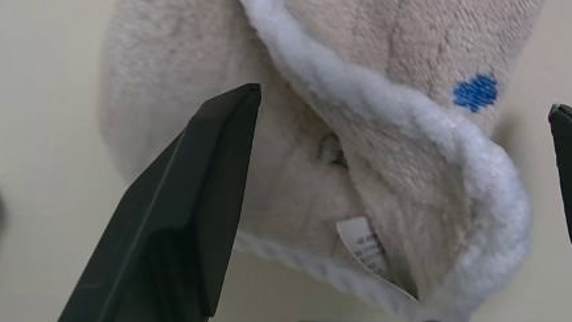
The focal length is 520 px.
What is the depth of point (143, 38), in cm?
17.2
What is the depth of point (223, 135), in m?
0.10
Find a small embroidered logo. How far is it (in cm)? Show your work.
Location: (476, 93)
Edge pixels: (454, 103), (496, 85)
Size in pixels = sqrt((496 - 454)^2 + (103 - 85)^2) = 46 px
Real size: about 1.3 cm
Depth = focal length * real size / size in pixels = 520 * 1.3 / 46 = 14.7 cm
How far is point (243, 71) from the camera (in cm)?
15.6
